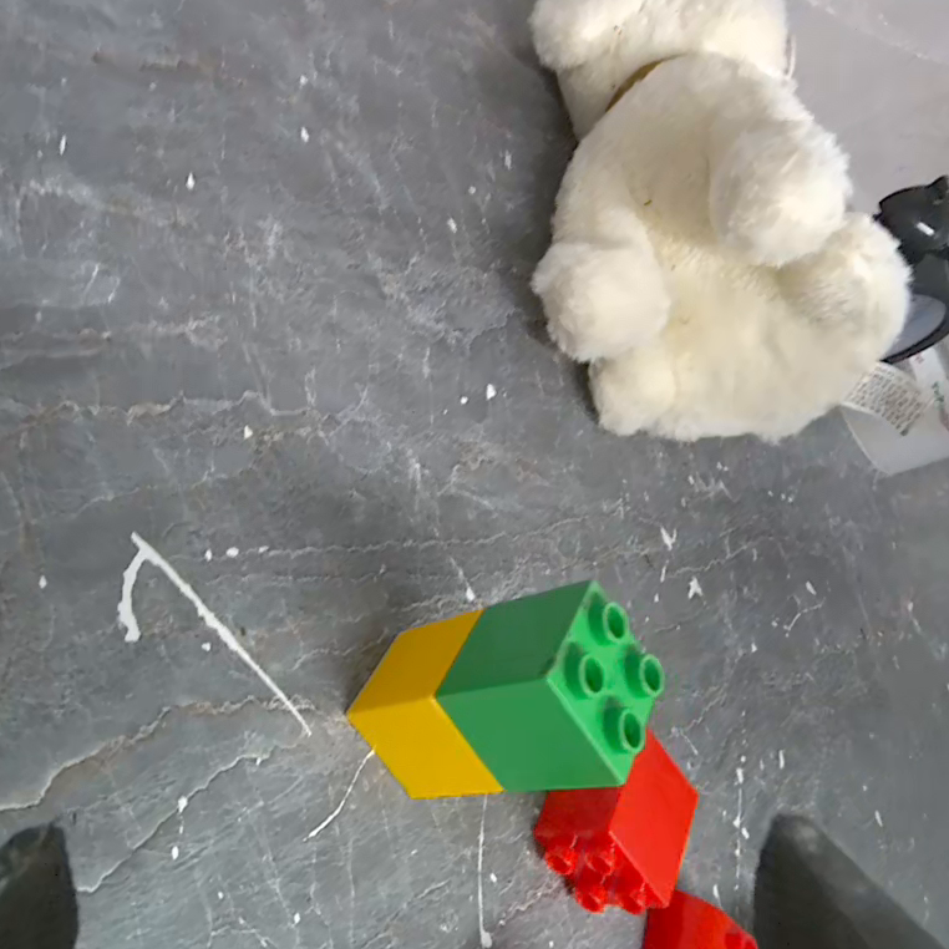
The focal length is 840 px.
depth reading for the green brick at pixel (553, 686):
18.7 cm
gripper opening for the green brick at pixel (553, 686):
4.7 cm
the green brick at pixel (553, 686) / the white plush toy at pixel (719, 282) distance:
21.1 cm
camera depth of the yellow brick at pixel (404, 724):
22.6 cm
